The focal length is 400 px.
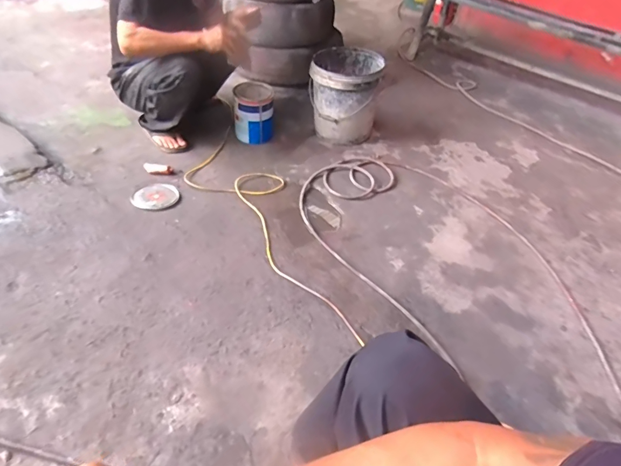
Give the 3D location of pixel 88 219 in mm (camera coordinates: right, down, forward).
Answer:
(-704, -43, 1254)

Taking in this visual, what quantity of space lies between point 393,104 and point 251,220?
3.654 ft

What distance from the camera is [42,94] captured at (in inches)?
72.44

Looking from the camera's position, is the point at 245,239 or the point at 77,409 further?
the point at 245,239

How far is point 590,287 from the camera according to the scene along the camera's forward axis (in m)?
1.23

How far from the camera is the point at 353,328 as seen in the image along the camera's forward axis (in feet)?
3.54

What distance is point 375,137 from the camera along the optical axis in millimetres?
1749

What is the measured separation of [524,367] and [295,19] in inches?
65.69

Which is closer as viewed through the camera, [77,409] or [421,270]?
[77,409]

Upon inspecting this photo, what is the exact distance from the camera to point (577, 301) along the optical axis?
1178 millimetres

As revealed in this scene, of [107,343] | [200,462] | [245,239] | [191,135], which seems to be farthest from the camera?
[191,135]

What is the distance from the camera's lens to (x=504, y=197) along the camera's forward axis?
4.870ft

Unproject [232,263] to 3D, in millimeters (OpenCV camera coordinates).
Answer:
(-238, 93, 1209)

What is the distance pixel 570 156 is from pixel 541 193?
0.36m

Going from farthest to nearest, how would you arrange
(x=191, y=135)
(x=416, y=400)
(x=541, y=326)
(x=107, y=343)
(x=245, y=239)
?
1. (x=191, y=135)
2. (x=245, y=239)
3. (x=541, y=326)
4. (x=107, y=343)
5. (x=416, y=400)

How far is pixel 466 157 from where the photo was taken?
65.59 inches

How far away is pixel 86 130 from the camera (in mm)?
1630

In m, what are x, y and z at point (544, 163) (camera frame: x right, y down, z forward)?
(0.974, -0.289, 1.652)

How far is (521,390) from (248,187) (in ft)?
3.44

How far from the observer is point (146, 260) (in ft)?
3.80

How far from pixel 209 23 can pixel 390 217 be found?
3.557 ft

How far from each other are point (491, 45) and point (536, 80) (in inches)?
21.49

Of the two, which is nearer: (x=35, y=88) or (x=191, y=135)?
(x=191, y=135)
